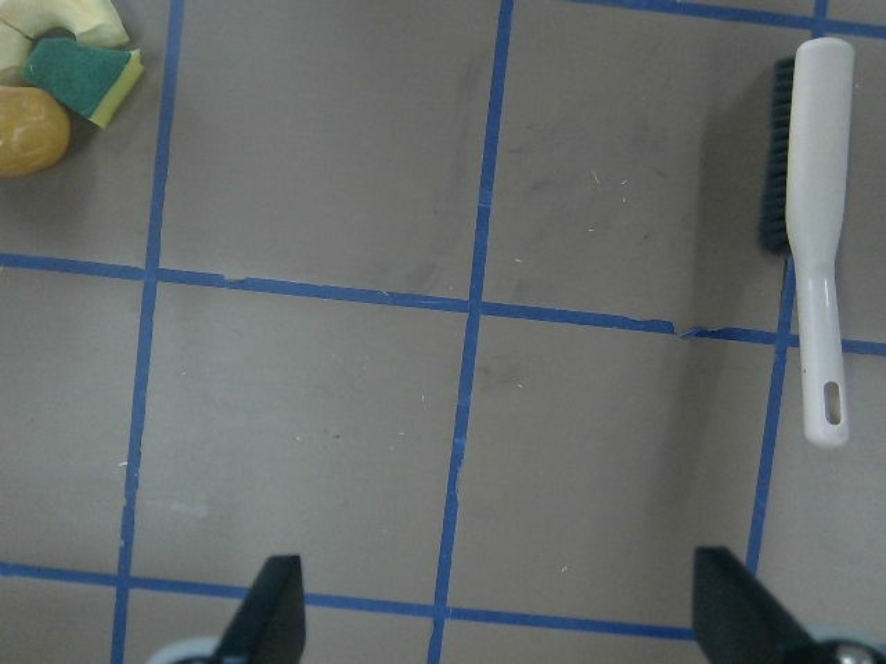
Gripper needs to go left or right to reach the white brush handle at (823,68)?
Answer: right
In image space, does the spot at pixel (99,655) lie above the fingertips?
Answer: no
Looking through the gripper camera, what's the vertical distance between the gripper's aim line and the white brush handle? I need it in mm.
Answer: 209 millimetres up
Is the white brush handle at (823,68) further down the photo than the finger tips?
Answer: no
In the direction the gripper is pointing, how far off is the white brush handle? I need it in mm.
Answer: 300 millimetres
